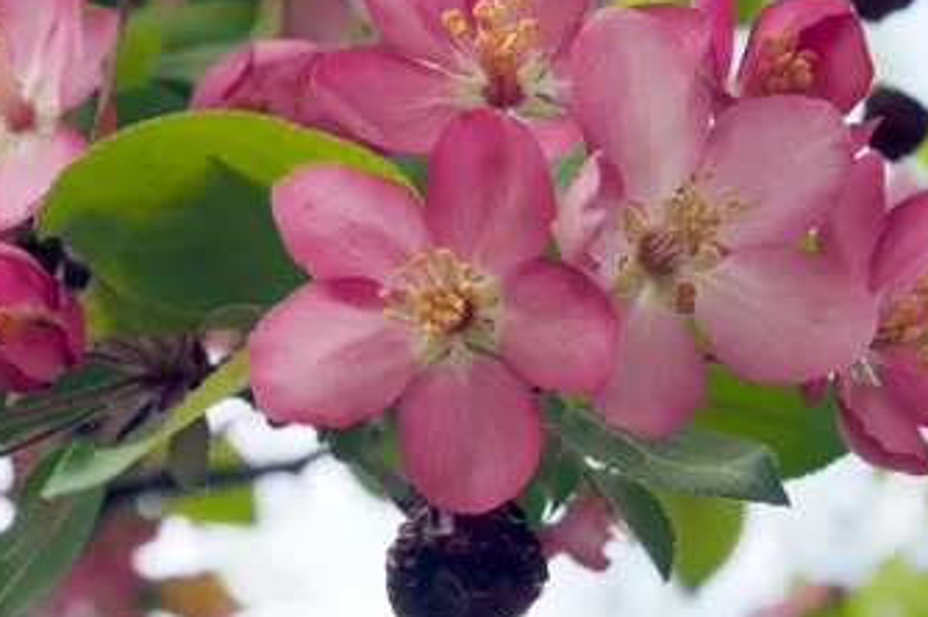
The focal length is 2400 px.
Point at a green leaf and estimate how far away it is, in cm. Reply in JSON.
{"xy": [190, 207], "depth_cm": 25.5}
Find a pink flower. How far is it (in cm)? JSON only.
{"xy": [701, 226], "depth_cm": 25.0}
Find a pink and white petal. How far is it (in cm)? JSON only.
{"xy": [640, 101], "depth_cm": 24.7}
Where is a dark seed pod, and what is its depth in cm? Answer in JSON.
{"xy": [465, 571], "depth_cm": 25.4}
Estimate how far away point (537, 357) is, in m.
0.24
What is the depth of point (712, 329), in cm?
25.0
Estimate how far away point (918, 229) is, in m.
0.27
